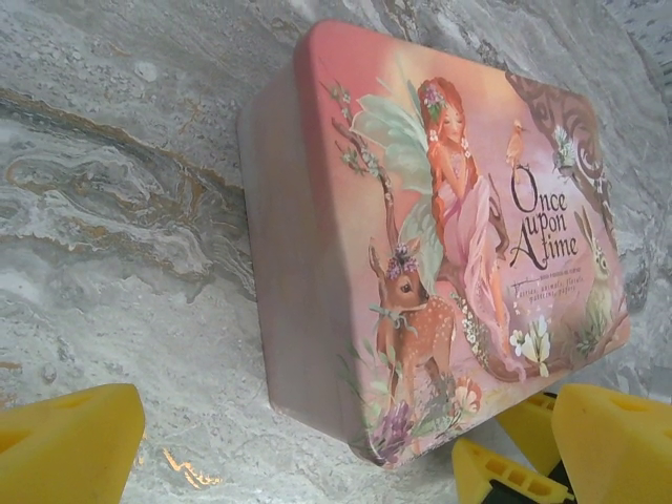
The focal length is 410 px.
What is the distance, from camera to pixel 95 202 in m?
0.181

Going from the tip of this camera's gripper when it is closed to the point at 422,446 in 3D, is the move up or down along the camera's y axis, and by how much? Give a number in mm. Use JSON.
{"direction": "down", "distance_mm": 42}

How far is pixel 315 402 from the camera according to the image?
0.575 ft

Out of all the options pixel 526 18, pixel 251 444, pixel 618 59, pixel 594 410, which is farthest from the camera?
pixel 618 59

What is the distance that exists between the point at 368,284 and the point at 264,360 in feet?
0.310

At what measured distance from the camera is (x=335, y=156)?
15.3 centimetres

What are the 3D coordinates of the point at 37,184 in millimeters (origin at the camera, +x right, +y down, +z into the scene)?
(-123, -28, 170)

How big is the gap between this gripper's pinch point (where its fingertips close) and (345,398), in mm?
66

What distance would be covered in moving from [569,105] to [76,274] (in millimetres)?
287

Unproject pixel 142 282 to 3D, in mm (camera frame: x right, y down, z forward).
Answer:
(-88, 14, 189)

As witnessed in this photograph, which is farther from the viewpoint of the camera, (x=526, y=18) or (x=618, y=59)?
(x=618, y=59)

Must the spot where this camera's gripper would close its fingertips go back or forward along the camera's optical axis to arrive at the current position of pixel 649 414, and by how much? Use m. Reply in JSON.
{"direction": "back", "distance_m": 0.019}

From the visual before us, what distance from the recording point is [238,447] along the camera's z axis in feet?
0.676

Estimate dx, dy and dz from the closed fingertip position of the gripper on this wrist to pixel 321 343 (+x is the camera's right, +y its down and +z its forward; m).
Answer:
(-0.007, 0.002, 0.073)

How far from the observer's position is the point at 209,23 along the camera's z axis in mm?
222

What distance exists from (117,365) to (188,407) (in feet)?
0.127

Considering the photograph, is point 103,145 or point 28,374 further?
point 103,145

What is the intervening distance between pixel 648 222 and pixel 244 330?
587mm

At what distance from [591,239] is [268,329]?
0.205m

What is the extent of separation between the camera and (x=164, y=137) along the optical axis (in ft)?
0.661

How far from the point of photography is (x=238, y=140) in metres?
0.221

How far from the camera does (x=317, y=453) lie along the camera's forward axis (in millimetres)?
232

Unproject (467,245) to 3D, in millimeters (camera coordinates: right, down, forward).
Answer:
(60, -3, 184)

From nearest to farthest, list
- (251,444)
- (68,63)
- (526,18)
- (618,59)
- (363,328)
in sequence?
(363,328), (68,63), (251,444), (526,18), (618,59)

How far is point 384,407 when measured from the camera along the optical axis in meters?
0.153

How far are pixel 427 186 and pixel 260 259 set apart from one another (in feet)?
0.300
